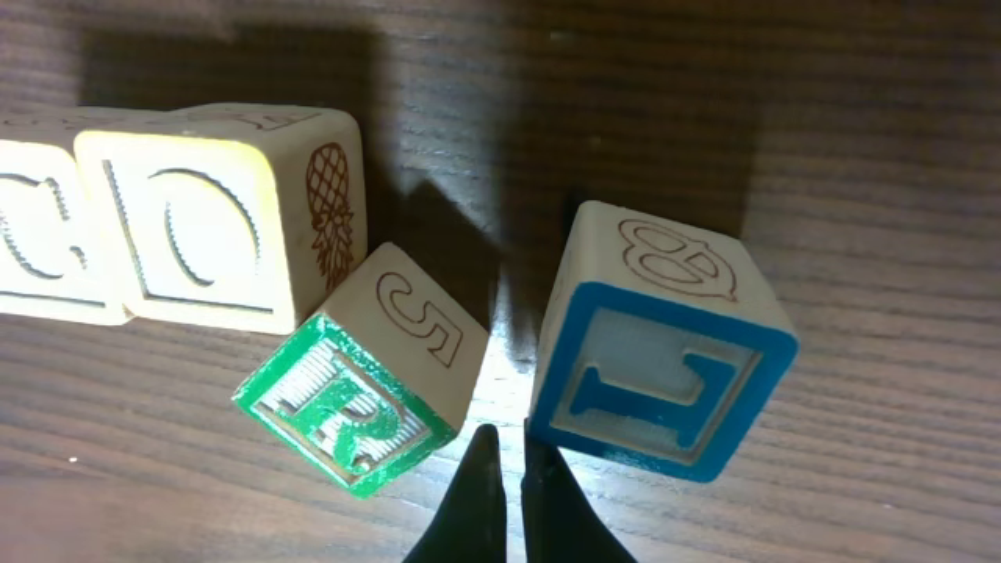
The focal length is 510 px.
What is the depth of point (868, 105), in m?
0.079
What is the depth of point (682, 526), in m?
0.122
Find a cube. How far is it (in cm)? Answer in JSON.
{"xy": [668, 346], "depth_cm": 6.7}
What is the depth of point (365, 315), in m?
0.084
